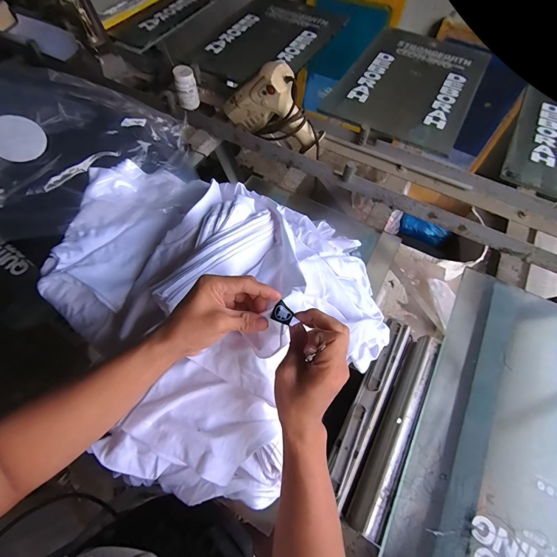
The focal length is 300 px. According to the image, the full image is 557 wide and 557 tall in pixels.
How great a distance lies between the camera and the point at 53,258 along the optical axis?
512 mm

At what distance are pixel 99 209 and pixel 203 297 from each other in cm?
38.6

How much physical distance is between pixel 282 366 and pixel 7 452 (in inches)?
11.00

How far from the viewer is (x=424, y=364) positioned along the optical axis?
37.52 inches

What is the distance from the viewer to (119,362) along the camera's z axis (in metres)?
0.316

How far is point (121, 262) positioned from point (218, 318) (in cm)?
30.9

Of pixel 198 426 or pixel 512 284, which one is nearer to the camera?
pixel 198 426

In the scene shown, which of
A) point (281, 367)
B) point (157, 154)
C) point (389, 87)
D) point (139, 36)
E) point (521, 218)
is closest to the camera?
point (281, 367)

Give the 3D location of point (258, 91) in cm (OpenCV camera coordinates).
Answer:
(-4.8, -45.5, 72.4)

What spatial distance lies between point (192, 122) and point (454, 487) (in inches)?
40.49

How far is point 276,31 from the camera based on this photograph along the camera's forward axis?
3.907 ft

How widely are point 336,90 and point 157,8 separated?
2.943 ft

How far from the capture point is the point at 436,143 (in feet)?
2.795

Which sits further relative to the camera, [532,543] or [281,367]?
[532,543]

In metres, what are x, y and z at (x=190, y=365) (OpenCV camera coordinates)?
(-0.117, 0.116, 0.398)

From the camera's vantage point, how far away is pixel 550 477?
463mm

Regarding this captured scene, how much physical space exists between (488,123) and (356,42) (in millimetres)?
892

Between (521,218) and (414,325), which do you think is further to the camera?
(414,325)

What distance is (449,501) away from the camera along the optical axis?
0.450m

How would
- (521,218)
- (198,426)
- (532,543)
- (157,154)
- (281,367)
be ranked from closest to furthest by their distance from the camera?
1. (281,367)
2. (198,426)
3. (532,543)
4. (157,154)
5. (521,218)

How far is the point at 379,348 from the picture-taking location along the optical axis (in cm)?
50.6

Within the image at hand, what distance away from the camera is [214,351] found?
1.306 feet

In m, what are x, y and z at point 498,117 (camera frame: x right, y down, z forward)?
(1.199, -0.878, 1.625)
